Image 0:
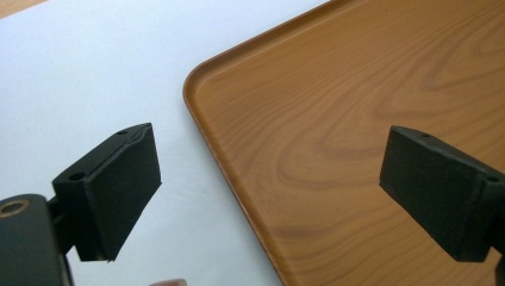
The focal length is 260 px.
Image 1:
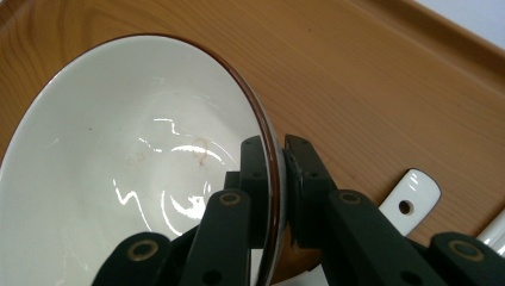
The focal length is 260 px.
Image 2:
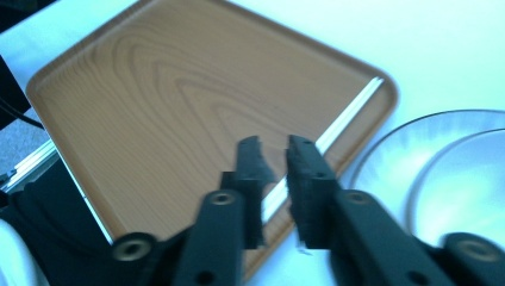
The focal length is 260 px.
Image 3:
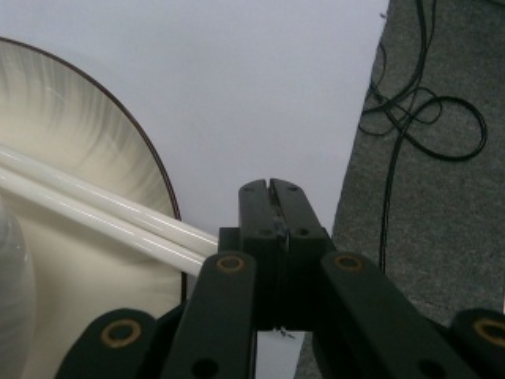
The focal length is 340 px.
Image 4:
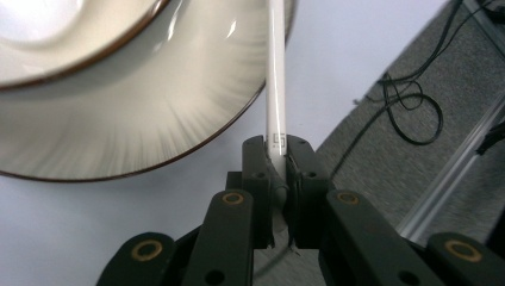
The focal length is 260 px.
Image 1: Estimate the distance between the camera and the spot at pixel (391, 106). Approx. 13.1 cm
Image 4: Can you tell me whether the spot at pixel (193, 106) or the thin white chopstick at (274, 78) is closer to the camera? The thin white chopstick at (274, 78)
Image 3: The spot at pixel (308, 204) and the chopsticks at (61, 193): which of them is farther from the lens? The chopsticks at (61, 193)
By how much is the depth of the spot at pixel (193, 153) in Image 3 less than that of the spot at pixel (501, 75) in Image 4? 84.9 cm
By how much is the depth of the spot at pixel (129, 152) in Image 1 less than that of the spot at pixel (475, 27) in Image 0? 10.8 cm
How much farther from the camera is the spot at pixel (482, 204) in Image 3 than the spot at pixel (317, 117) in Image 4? 74.2 cm
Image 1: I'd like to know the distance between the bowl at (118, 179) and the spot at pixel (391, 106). Approx. 14.3 cm
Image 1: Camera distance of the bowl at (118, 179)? Approx. 13.0 cm
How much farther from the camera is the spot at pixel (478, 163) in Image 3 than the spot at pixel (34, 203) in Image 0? 85.9 cm
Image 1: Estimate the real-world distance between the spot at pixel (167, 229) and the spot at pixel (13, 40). Approx. 22.2 cm
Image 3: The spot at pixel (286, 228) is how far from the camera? Approx. 8.2 cm
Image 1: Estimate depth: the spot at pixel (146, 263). Approx. 5.1 cm
